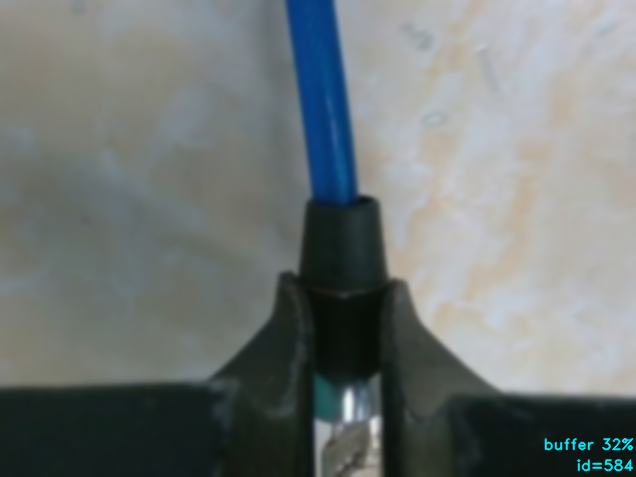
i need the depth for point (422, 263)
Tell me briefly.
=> Its depth is about 17.4 centimetres.
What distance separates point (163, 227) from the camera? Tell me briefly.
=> Around 17.1 centimetres.
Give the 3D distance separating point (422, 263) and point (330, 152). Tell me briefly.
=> approx 6.1 centimetres
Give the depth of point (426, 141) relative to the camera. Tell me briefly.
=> It's about 16.1 centimetres away.
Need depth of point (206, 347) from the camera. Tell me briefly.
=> Approximately 18.5 centimetres.
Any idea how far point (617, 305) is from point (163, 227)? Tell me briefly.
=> I'd say 16.1 centimetres.
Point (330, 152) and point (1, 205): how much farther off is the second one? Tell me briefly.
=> Something like 3.5 centimetres.
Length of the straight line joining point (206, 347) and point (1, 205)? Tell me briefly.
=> ~7.9 centimetres
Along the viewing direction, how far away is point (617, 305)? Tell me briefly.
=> I'd say 18.0 centimetres.
